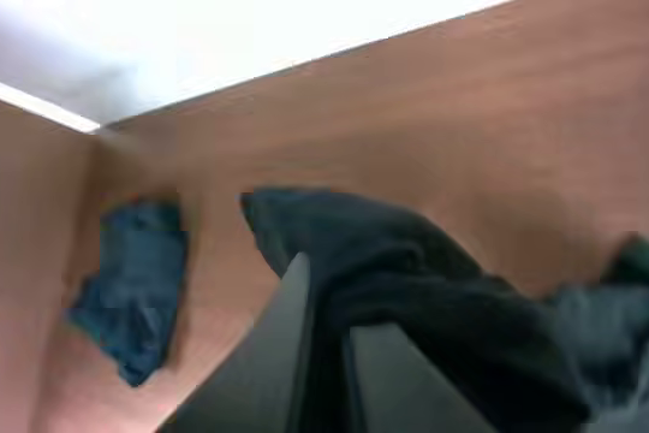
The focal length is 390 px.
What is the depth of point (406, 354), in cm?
6.4
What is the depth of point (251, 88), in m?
0.748
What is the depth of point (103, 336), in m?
0.744
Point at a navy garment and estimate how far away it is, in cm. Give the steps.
Pixel: (123, 310)
Edge pixels: (111, 356), (152, 203)
Span in the image = √((152 − 111)² + (356 − 203)²) = 158 px
True span ≈ 29.1 cm
Distance = focal length × true span ÷ span in the image = 390 × 29.1 ÷ 158 = 71.8 cm
